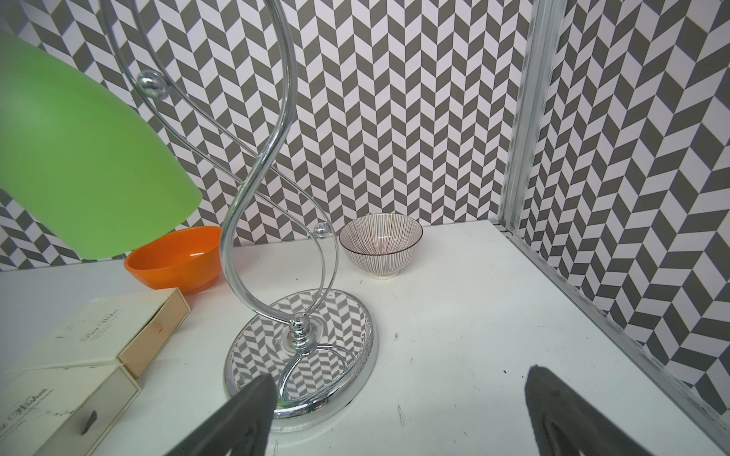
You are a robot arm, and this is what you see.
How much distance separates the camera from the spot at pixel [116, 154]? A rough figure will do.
16 cm, roughly.
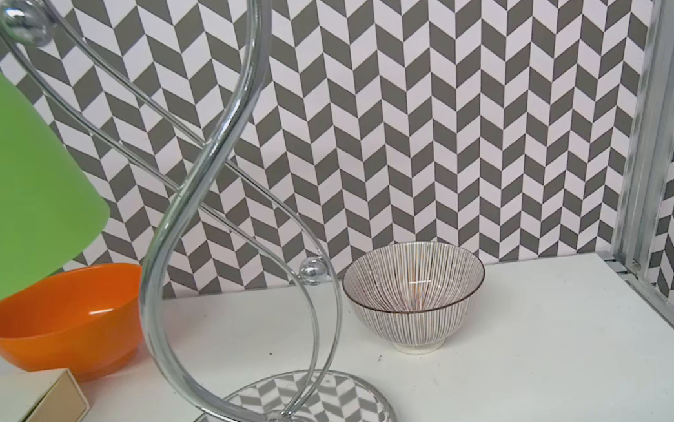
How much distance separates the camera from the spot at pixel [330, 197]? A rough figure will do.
50 cm, roughly.
